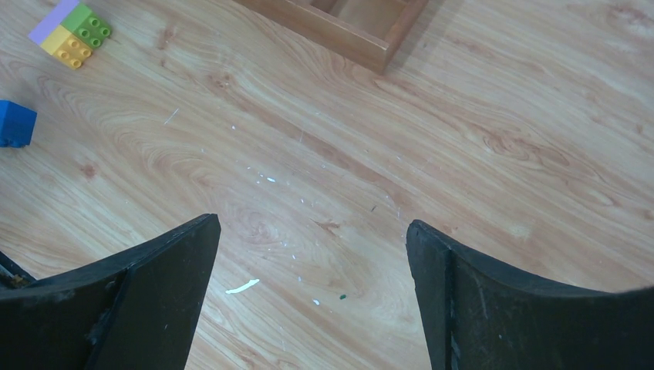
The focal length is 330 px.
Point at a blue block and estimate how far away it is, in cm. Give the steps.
Position in the image: (17, 116)
Edges: (18, 105), (18, 147)
Apparent size = 147 - 105 = 42 px
True size: about 4.5 cm
Depth = focal length * true size / apparent size = 330 * 4.5 / 42 = 35.4 cm
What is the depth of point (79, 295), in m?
0.07
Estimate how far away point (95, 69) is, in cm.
37.3
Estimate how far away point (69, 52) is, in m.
0.36
